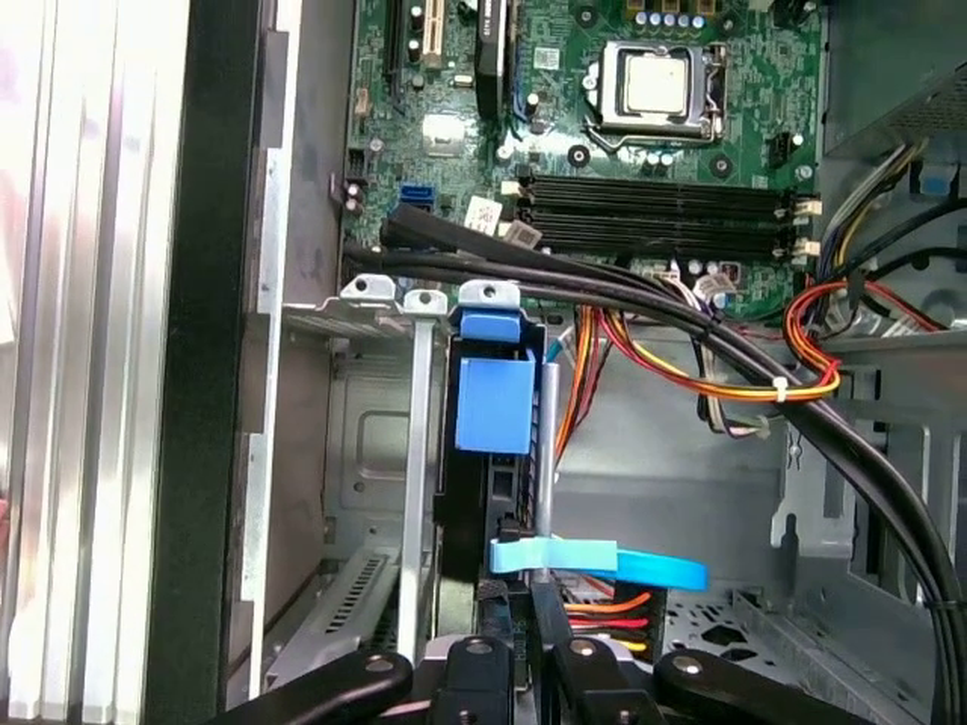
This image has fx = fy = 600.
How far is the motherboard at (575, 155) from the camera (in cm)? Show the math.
Actual size ≈ 24.3 cm
Edges: (348, 151), (814, 161)
Apparent size = √((814 − 348)² + (161 − 151)²) = 466 px
Depth = focal length × actual size ÷ apparent size = 600 × 24.3 ÷ 466 = 31.3 cm
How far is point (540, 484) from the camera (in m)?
0.177
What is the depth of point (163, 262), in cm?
32.4
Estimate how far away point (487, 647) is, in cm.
11.1
